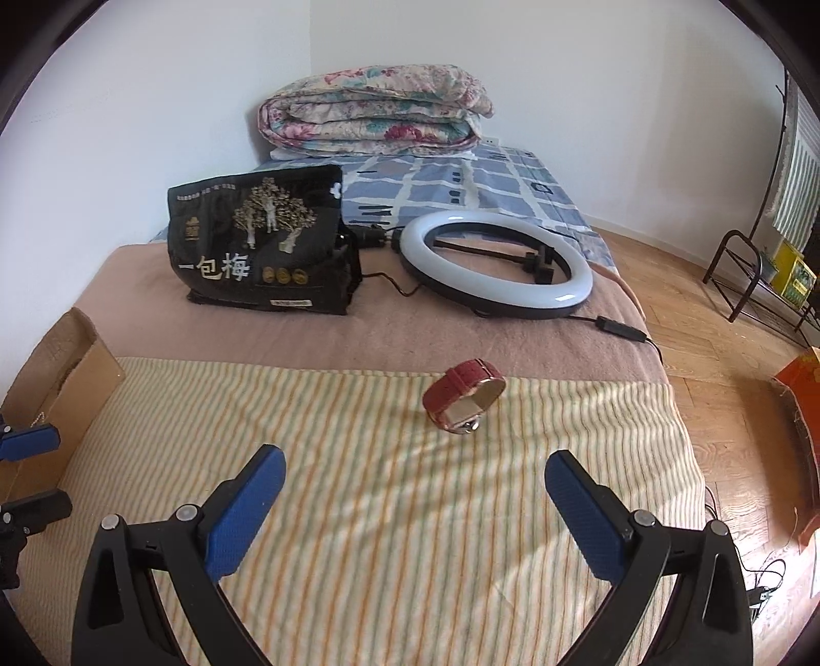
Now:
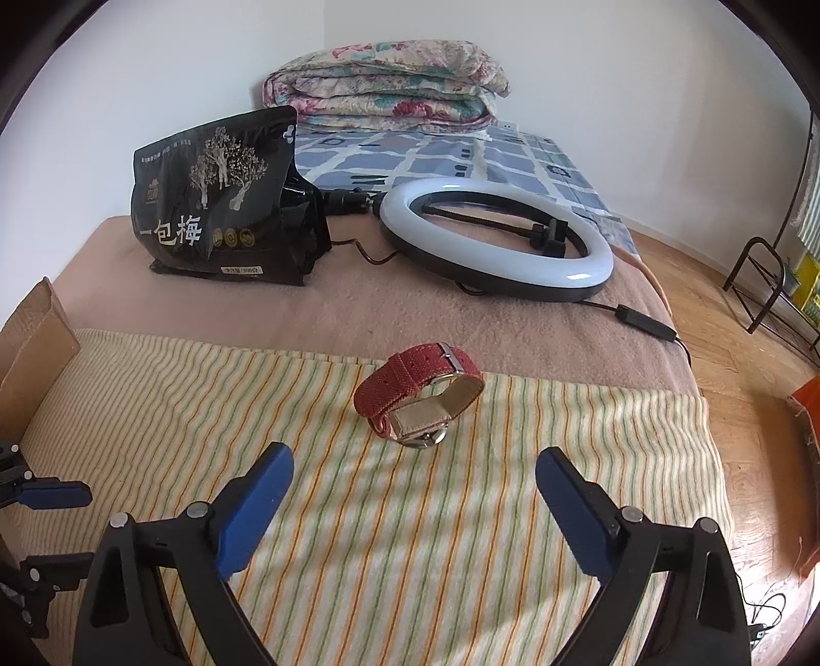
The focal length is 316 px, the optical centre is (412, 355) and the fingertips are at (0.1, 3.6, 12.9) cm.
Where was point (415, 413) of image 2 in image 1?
[457, 409]
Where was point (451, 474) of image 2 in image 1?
[488, 448]
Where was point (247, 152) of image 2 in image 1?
[295, 202]
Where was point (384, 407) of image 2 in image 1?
[445, 405]
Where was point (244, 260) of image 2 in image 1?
[294, 294]
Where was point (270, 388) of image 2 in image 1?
[343, 399]
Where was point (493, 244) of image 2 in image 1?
[497, 276]
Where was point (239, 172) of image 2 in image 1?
[288, 219]
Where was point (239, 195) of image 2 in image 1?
[289, 239]
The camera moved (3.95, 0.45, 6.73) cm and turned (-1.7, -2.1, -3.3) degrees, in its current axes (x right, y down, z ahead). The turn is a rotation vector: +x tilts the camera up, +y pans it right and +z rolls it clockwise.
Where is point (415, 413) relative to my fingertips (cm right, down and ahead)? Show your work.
Match in image 1: (457, 409)
Lens distortion: small
With the camera's turn undone = (457, 409) rotated by (1.7, 2.1, 3.3) degrees = (466, 403)
Shift in x = 466 - 415 = 51 px
Pixels from centre = 466 - 412 = 54 px
Depth = (focal length × move right - pixels from centre × move ahead) / shift = (316 × 3.95 - 54 × 6.73) / 51 = (1248.2 - 363.42) / 51 = 884.78 / 51 = 17.3 cm
Right of the camera = (x - centre x) × depth / focal length = (415 - 412) × 17.3 / 316 = 0.2 cm
Down from the camera = (y - centre y) × depth / focal length = (413 - 355) × 17.3 / 316 = 3.2 cm
Offset = (right, down, depth) - fingertips = (0.2, 3.2, 17.3) - (0.1, 3.6, 12.9) = (0.1, -0.4, 4.4) cm
Would the fingertips close on that exact spot? no
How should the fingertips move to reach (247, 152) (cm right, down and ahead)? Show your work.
Match in image 1: (295, 202)
Lens distortion: too large to triangulate
Depth ≈ 18.2 cm
Right of the camera ≈ -12.8 cm
Down from the camera ≈ -15.7 cm
Offset = (right, down, depth) - fingertips = (-12.8, -15.7, 18.2) - (0.1, 3.6, 12.9) = (-12.9, -19.3, 5.3) cm
Would the fingertips close on that exact spot? no
